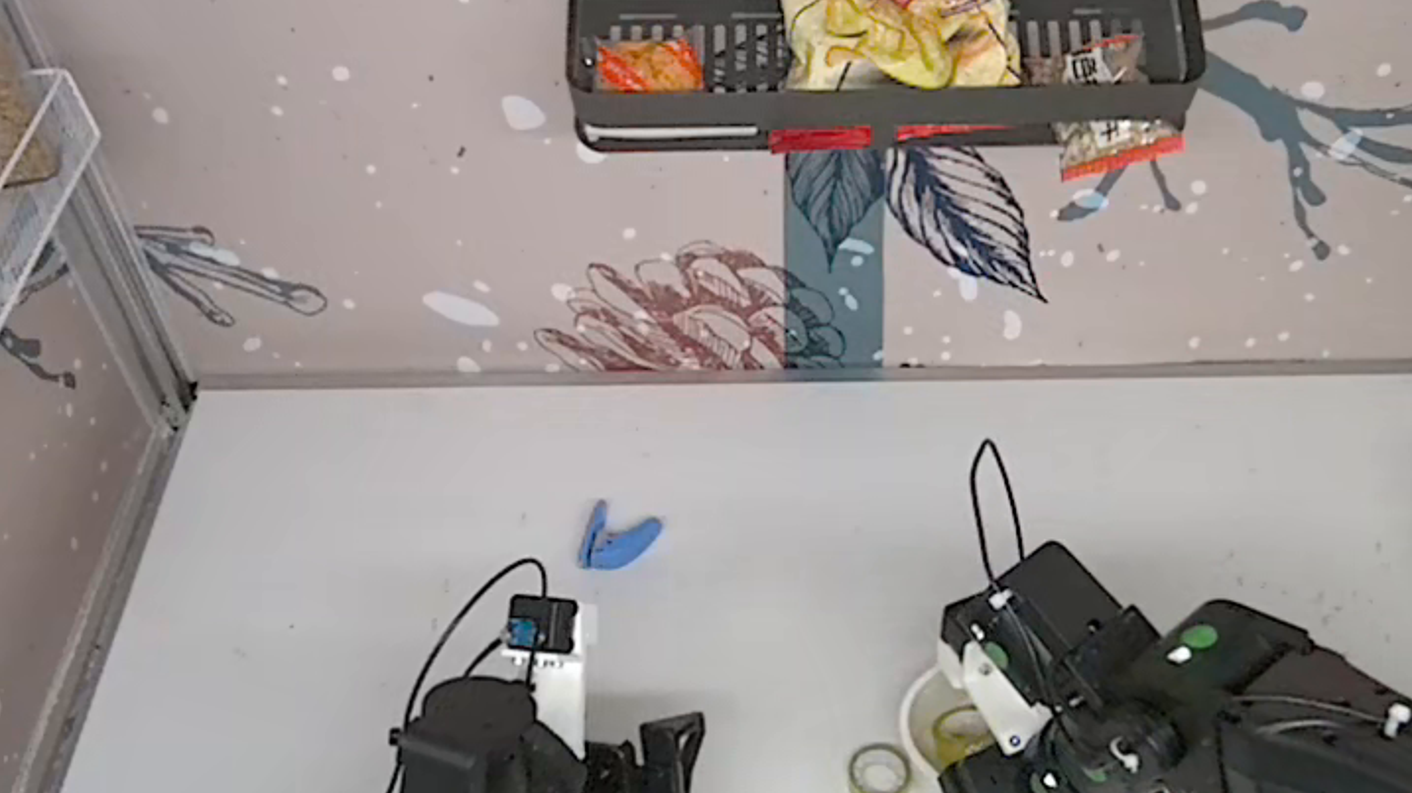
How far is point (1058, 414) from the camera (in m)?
1.22
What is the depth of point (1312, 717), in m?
0.56
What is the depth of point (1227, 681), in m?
0.60
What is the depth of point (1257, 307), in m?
1.23
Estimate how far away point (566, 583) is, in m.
1.09
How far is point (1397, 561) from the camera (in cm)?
111.4
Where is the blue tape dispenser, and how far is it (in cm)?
(607, 546), 109.2 cm
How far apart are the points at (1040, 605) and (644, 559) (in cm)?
48.9
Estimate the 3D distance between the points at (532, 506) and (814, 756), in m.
0.32
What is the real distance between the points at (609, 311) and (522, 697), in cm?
56.3
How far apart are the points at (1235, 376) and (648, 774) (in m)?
0.70
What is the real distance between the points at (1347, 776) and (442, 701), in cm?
41.9
